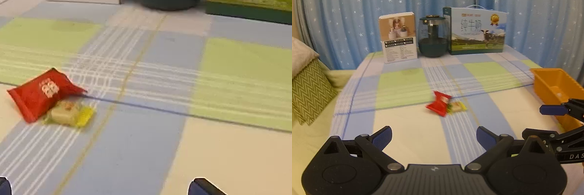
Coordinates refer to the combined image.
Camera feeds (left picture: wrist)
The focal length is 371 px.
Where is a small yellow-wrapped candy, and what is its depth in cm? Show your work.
Pixel: (71, 113)
Edges: (50, 110), (93, 117)
Span in the image = sqrt((93 - 50)**2 + (117 - 110)**2) = 44 px
Physical span ~ 4.0 cm
Depth = focal length * physical span / span in the image = 371 * 4.0 / 44 = 33.7 cm
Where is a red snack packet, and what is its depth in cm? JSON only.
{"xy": [46, 94], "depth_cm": 34.5}
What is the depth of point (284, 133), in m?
0.297
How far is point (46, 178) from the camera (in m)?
0.277
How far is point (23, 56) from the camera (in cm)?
45.0
